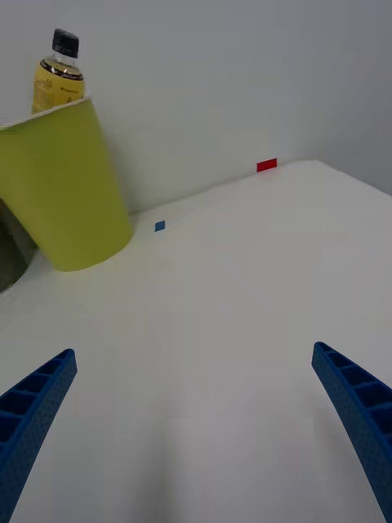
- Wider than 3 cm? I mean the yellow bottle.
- Yep
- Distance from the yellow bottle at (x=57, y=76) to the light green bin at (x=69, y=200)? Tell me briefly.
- Roughly 16.2 cm in a straight line.
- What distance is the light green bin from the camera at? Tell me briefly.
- Around 47.0 cm.
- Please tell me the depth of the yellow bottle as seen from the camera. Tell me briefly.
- It's 41.3 cm away.
